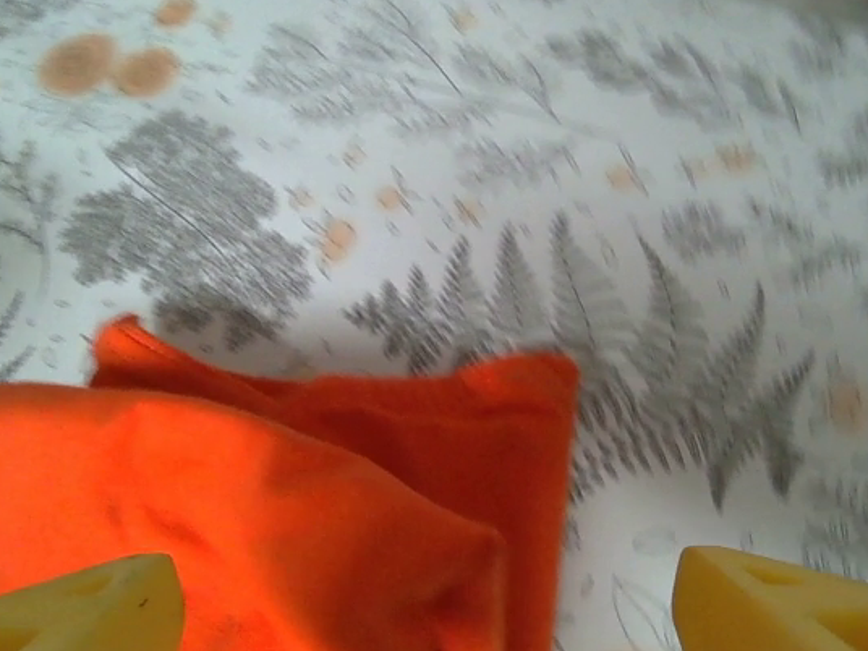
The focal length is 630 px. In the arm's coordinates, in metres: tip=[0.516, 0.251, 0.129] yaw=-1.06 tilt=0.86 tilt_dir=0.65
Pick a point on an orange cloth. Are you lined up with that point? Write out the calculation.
Orange cloth: pixel (360, 527)
Spot straight below the gripper: (466, 592)
Gap right in the picture ≈ -0.022 m
Gap up in the picture ≈ 0.014 m
Picture right, in the arm's axes = (cos(yaw), sin(yaw)) = (cos(-1.06), sin(-1.06)) = (0.489, -0.872)
Picture up, in the arm's axes = (-sin(yaw), cos(yaw)) = (0.872, 0.489)
Move = gap right × picture right + gap up × picture up = -0.022 × (0.489, -0.872) + 0.014 × (0.872, 0.489) = (0.001, 0.026) m
Target = tip + move = (0.516, 0.251) + (0.001, 0.026) = (0.517, 0.277) m
Length of the move = √(0.001² + 0.026²) = 0.026 m
Lined up (within 0.02 m)? 0.026 ≥ 0.02, so no
